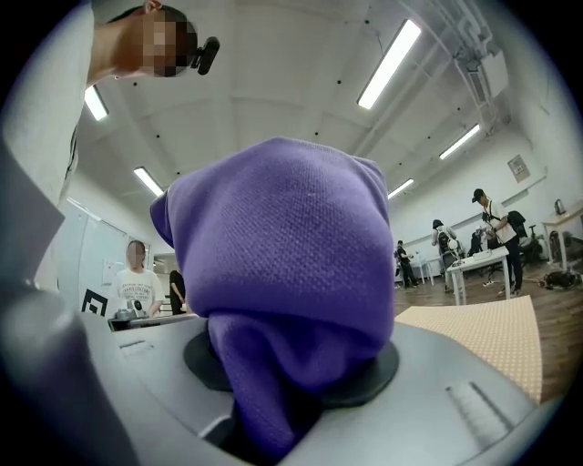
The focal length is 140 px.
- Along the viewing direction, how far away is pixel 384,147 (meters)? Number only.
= 2.4
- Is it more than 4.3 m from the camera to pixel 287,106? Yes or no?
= No
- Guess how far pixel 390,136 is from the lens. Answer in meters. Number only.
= 2.1
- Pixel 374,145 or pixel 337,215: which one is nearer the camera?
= pixel 337,215
